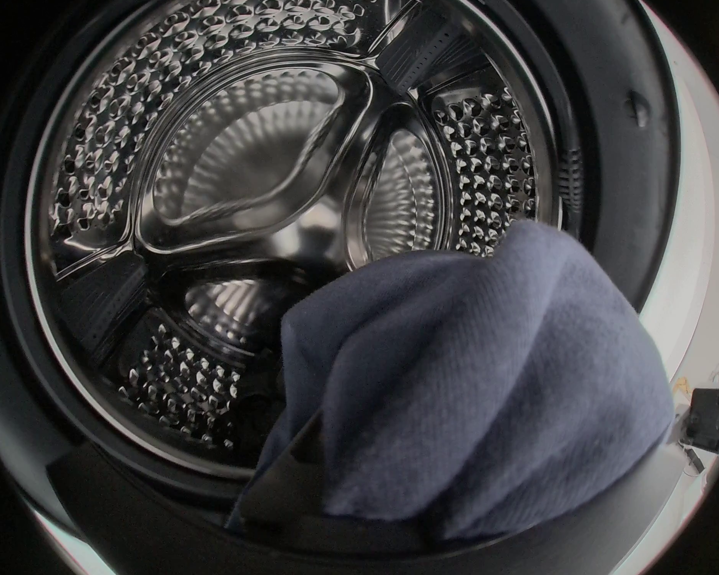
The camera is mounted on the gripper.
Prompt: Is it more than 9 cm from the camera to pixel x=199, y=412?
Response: Yes.

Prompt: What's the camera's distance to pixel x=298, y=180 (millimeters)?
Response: 206 mm.

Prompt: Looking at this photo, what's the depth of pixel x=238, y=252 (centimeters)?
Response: 22.5 cm.

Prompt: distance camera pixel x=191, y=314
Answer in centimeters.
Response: 24.8 cm.

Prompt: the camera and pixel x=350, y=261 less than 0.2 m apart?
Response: No.

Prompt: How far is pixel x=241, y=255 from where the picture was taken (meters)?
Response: 0.228 m.

